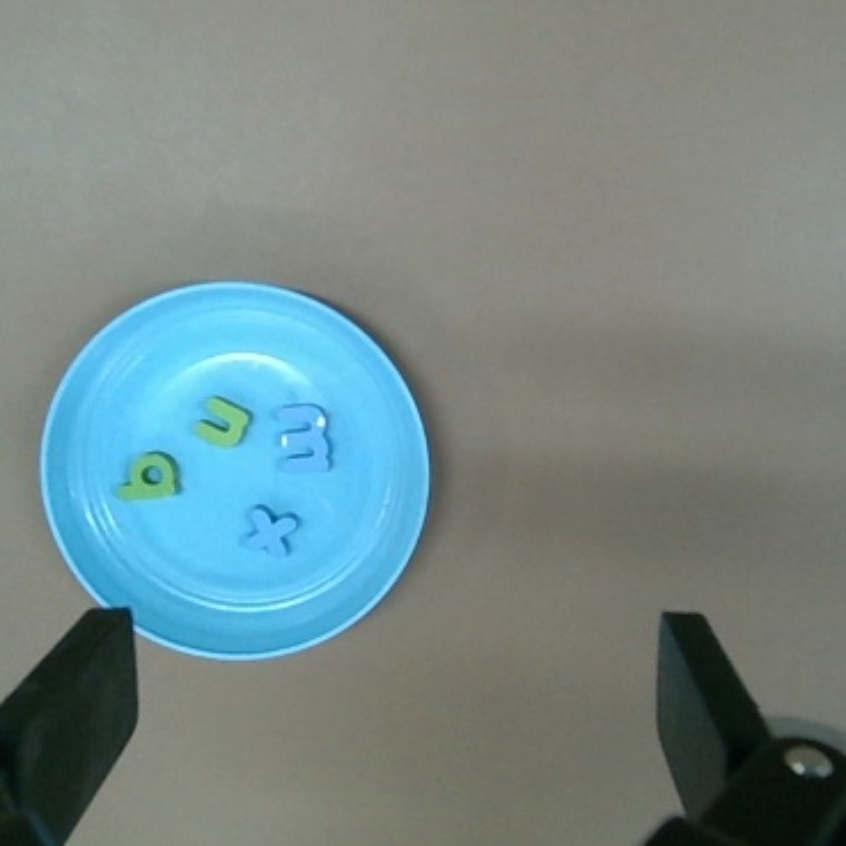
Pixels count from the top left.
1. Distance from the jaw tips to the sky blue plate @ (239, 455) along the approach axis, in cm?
About 31.1 cm.
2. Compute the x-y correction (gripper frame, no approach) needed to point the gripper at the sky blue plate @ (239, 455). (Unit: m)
Left 0.104 m / down 0.034 m.
